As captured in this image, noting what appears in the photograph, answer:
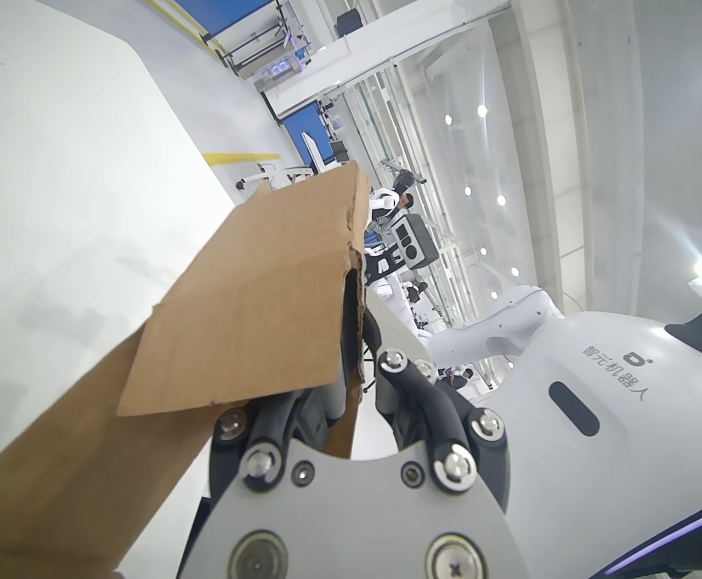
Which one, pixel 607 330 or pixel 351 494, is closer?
pixel 351 494

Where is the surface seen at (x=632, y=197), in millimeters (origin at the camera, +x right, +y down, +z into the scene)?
(3566, -1198, 3129)

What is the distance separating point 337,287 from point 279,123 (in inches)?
238.70

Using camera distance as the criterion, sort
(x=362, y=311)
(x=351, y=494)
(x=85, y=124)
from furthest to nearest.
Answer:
(x=85, y=124) > (x=362, y=311) > (x=351, y=494)

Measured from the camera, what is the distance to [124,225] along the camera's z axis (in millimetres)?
313

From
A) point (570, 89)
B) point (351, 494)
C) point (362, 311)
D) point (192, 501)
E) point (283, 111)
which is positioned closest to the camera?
point (351, 494)

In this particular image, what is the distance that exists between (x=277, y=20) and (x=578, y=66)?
4.087m

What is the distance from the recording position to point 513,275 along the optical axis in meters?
5.691

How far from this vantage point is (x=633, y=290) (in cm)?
364.6

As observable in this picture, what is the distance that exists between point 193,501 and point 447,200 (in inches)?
264.29

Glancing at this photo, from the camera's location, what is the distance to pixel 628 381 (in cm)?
24.3

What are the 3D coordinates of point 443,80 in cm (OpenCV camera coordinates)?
(164.9, -402.5, 487.1)

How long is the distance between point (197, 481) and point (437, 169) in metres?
6.647

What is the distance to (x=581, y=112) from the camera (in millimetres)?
3296

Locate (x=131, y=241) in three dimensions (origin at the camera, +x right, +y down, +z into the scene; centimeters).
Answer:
(-28.2, -6.0, 31.3)

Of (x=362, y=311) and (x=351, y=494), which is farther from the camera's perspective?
(x=362, y=311)

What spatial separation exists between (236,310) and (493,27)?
18.602ft

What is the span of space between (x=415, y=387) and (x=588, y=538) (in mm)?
318

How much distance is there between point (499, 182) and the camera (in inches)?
193.43

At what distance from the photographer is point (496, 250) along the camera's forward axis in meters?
5.761

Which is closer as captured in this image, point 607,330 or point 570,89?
point 607,330

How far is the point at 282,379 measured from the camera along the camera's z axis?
0.234 feet

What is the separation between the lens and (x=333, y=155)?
4237 mm
